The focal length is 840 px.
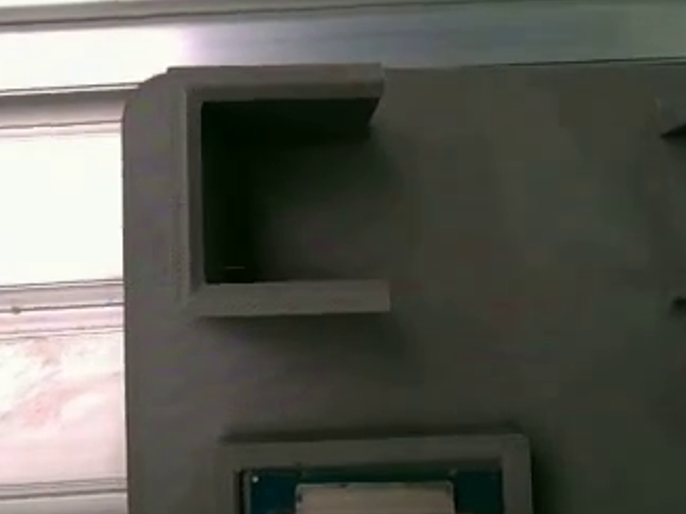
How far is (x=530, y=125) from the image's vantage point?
6.71 inches

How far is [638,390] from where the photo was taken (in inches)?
6.66

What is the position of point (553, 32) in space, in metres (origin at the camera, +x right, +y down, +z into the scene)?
(0.044, -0.047, 0.177)

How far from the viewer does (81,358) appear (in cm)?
16.9

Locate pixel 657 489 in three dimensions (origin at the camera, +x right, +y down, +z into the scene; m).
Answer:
(0.062, 0.046, 0.169)

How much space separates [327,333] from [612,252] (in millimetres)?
59

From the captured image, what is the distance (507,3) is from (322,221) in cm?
6.1

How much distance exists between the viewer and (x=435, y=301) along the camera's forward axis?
0.17m

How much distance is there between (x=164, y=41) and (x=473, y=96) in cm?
6.5

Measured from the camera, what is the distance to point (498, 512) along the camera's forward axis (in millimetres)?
153

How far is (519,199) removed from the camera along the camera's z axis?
0.17m

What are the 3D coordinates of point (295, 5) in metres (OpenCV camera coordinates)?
(-0.010, -0.053, 0.174)

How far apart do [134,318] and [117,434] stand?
25 millimetres

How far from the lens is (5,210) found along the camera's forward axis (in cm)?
16.9

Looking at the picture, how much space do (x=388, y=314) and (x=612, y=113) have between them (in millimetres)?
61

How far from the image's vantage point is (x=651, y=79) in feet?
0.57

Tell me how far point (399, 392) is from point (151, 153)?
0.07 m

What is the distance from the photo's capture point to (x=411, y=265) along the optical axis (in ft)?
0.55
